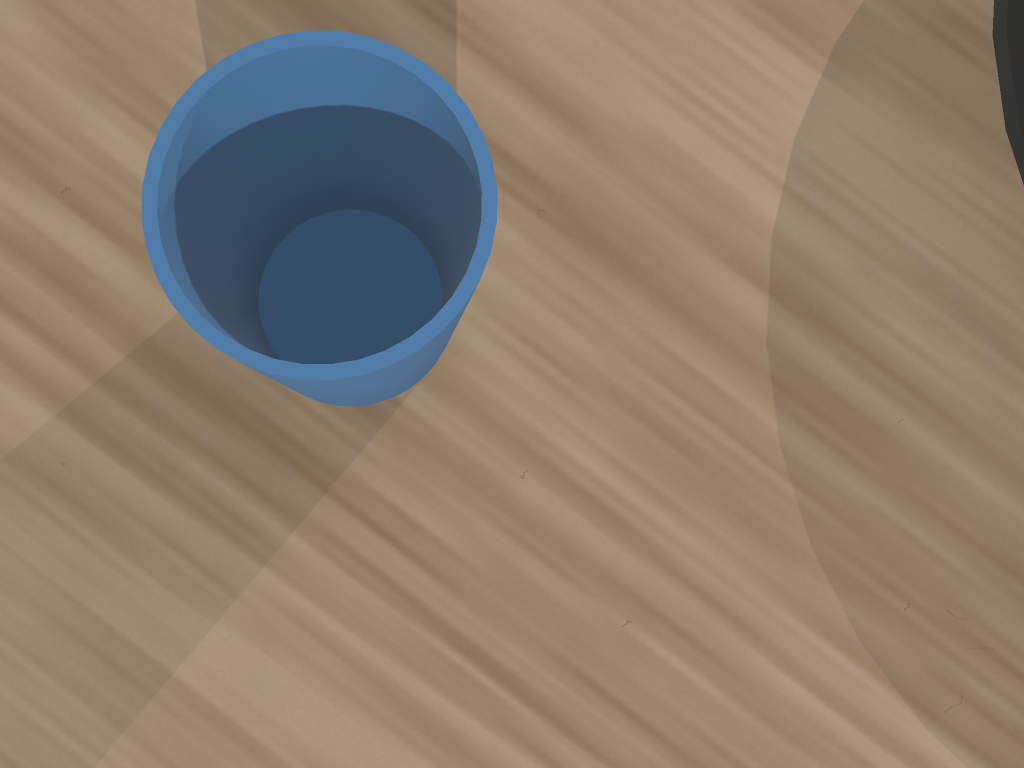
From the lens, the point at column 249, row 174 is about 65.0 centimeters away.
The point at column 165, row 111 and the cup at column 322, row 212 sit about 4.4 centimeters from each other.
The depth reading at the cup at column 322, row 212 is 70.2 centimeters.
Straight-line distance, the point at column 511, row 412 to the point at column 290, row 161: 8.3 centimeters.
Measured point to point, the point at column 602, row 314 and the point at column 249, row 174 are 9.7 centimeters apart.
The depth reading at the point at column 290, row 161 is 66.0 centimeters.
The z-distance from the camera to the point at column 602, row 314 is 70.4 centimeters.
